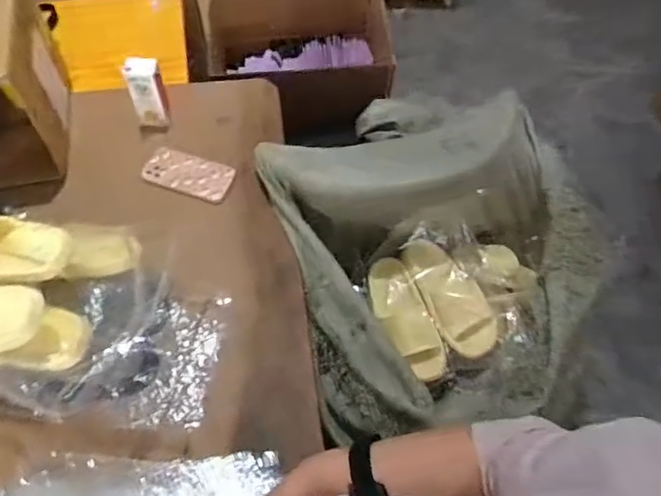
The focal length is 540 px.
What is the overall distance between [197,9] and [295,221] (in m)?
0.857

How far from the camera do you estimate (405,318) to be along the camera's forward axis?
93.1 centimetres

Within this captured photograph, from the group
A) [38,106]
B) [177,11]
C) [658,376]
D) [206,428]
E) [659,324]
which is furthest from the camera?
[659,324]

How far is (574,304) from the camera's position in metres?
0.956

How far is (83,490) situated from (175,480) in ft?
0.379

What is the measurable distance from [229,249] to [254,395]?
244 millimetres

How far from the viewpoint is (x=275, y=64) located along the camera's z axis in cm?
155.3

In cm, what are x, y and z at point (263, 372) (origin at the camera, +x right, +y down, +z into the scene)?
(-9.9, 18.4, 80.2)

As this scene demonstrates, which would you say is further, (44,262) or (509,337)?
(509,337)

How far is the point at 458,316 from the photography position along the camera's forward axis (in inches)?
36.77

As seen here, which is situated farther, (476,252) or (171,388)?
(476,252)

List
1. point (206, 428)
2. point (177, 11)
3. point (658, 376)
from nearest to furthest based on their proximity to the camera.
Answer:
point (206, 428) → point (177, 11) → point (658, 376)

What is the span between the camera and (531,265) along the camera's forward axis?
1.104 m

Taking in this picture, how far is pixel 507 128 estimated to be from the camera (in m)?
0.991

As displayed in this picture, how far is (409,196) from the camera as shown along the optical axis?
1.001m

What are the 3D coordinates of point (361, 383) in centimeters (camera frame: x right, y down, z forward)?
(5.1, 22.2, 88.9)

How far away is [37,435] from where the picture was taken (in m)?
0.734

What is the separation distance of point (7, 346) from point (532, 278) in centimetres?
83.9

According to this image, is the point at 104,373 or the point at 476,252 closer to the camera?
the point at 104,373

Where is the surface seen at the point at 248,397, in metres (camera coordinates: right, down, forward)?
(-0.120, 0.217, 0.787)

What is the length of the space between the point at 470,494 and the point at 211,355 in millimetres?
450

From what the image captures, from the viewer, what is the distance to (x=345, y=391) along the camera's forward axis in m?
0.909

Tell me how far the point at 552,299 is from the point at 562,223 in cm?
14.2
